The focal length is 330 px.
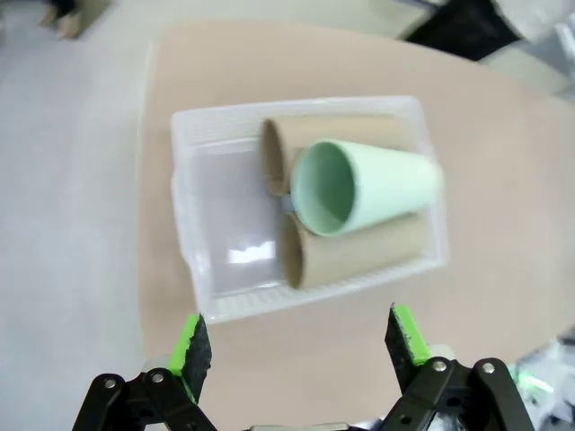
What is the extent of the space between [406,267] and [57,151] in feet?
4.302

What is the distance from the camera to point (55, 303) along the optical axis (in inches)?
39.85

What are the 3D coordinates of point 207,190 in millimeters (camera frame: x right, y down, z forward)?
(-95, -35, 376)

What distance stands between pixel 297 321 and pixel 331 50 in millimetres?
373

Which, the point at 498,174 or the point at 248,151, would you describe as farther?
the point at 498,174

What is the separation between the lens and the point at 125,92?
3.739ft

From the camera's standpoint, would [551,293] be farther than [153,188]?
Yes

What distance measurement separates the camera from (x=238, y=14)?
127.3 cm

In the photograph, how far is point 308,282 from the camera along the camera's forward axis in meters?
0.319

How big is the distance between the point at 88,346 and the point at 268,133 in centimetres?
115.9

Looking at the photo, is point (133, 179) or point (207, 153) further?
point (133, 179)

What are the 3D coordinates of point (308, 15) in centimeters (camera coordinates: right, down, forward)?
(10.1, -97.5, 134.2)

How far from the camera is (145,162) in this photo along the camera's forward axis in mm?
361

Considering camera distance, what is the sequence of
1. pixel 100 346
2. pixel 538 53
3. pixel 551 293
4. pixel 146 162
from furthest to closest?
pixel 538 53 > pixel 100 346 > pixel 551 293 > pixel 146 162

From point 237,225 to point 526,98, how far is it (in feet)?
2.094

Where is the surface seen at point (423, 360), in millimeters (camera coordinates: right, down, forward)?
(47, 49, 100)

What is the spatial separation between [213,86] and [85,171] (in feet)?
3.214

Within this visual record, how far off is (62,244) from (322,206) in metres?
1.155

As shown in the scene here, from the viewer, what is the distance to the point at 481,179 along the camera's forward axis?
0.472m

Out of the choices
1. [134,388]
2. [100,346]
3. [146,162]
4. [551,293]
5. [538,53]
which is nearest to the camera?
[134,388]

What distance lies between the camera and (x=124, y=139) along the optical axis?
1127 millimetres

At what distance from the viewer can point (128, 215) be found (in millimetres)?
1112

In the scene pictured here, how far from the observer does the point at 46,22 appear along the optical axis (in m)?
1.057
